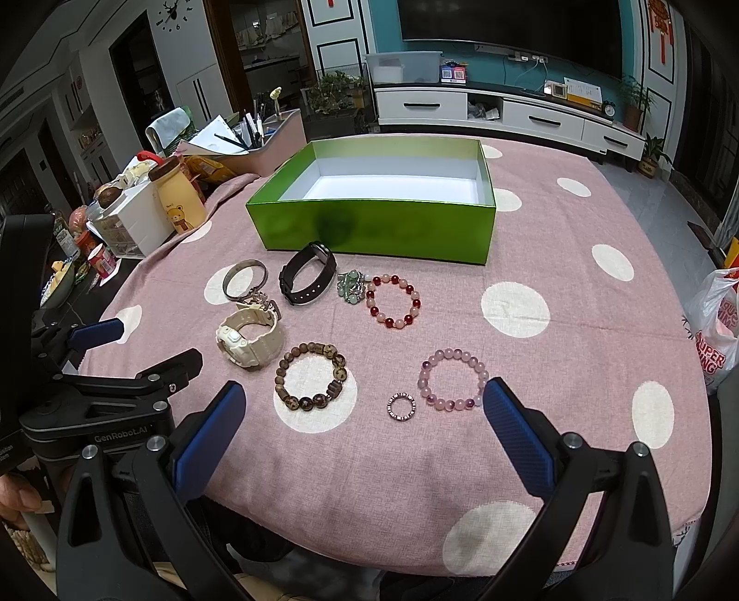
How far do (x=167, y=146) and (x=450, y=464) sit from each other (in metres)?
0.812

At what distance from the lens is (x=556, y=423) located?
0.172 metres

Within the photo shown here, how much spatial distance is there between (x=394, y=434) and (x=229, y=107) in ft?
9.742

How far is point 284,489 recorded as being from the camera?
0.174 meters

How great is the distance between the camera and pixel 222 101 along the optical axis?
1.971m

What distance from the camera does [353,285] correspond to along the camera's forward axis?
0.288m

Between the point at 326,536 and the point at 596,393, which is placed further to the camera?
the point at 596,393

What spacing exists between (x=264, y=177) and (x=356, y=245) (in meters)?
0.355

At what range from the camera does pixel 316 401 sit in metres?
0.211

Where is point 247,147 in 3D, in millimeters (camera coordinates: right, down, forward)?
(-243, -316, 490)

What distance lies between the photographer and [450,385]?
0.700 ft

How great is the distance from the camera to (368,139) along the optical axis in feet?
1.309

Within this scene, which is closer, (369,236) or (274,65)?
(369,236)

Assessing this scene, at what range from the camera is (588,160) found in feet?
1.484

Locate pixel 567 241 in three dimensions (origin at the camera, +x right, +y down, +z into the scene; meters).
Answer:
(0.263, -0.076, 0.297)

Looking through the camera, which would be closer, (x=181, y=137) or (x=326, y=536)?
(x=326, y=536)

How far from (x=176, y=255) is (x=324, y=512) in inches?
17.04

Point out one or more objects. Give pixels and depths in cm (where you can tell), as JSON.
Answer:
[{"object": "brown bead bracelet", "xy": [310, 377]}, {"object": "pink bead bracelet", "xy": [453, 386]}, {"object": "small ring", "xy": [401, 407]}, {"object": "pink dotted tablecloth", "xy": [578, 352], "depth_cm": 20.6}, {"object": "green box", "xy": [374, 227], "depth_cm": 28.8}]
